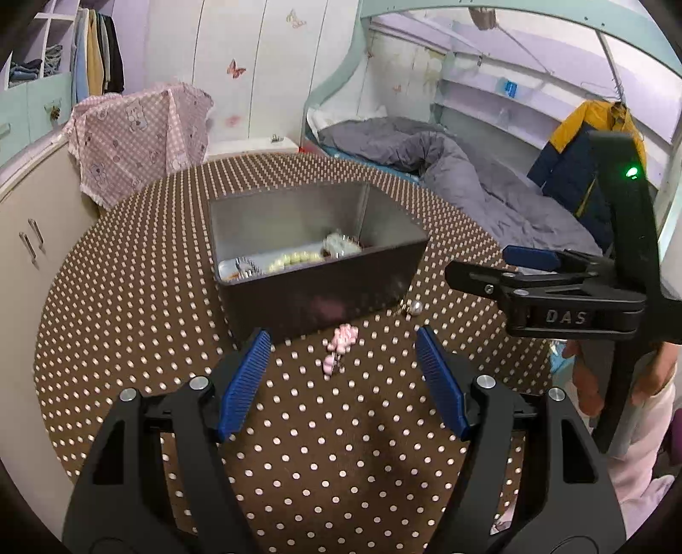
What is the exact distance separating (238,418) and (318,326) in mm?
111

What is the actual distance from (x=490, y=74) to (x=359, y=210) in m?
2.05

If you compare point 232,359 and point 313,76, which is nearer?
point 232,359

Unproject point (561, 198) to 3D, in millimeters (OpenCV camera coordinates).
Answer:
(1155, -342, 997)

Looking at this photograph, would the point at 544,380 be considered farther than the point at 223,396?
Yes

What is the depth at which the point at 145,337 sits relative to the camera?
0.15 metres

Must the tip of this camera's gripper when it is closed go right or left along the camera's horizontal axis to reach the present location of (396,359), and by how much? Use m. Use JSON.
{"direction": "right", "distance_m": 0.039}

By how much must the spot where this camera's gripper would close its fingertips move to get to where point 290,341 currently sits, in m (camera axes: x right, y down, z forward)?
(-0.035, 0.019, 0.043)

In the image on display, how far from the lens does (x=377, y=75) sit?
1.54 metres

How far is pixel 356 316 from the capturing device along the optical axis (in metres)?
0.19

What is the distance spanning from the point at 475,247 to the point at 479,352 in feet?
0.54

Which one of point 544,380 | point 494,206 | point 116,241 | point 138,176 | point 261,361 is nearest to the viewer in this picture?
point 261,361

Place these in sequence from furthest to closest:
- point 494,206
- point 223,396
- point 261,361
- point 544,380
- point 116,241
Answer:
point 494,206
point 116,241
point 544,380
point 261,361
point 223,396

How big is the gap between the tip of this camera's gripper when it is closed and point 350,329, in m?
0.06

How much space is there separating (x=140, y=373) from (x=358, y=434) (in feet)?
0.48

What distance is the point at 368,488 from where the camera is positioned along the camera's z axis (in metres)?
0.10

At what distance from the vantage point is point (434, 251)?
0.28 meters

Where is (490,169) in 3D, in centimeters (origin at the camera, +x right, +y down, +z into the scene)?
(76.8, -48.6, 114.6)

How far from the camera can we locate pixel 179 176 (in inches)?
13.44

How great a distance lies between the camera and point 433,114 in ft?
6.28

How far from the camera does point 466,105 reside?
159.4cm

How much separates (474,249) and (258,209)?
25.8 cm

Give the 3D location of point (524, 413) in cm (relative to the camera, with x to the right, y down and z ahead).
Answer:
(5.4, 4.5, 5.5)

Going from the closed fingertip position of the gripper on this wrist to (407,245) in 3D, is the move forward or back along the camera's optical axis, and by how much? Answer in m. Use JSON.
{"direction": "forward", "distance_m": 0.034}

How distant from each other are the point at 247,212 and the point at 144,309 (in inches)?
4.66

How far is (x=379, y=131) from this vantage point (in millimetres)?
1423

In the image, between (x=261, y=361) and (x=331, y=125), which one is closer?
(x=261, y=361)
